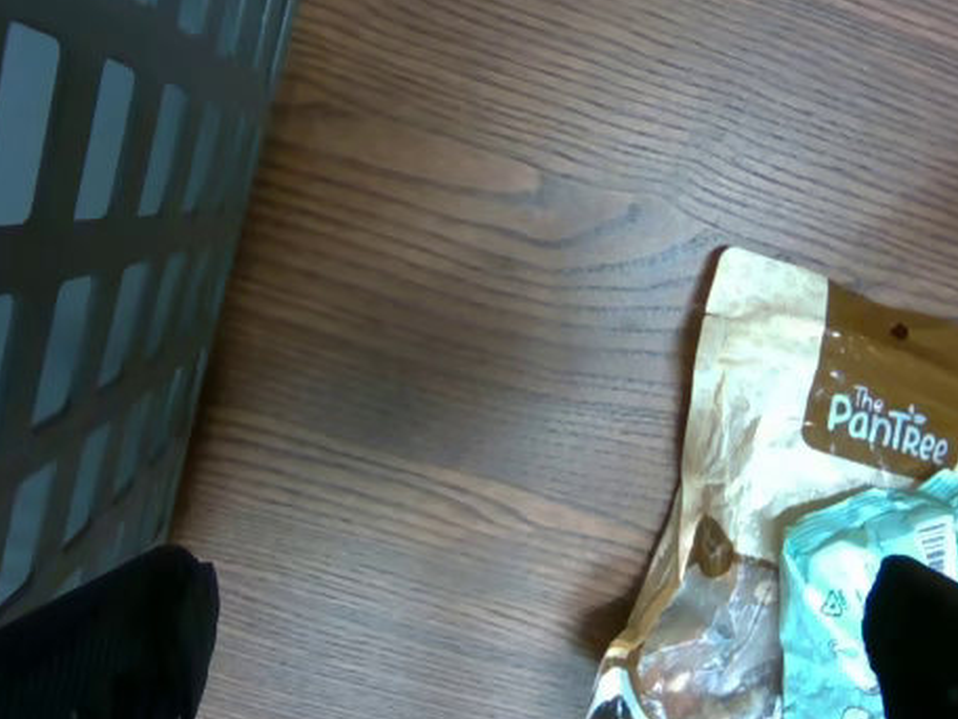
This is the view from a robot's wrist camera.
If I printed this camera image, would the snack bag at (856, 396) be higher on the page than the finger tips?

Yes.

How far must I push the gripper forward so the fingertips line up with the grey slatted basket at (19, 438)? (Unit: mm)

Approx. 32 mm.

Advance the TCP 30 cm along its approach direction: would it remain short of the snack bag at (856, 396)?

no

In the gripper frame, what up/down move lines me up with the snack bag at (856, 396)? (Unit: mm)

Go 54 mm down.

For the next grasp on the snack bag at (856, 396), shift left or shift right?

Right!

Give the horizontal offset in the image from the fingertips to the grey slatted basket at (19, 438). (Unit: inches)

Roughly 3.6 in left.

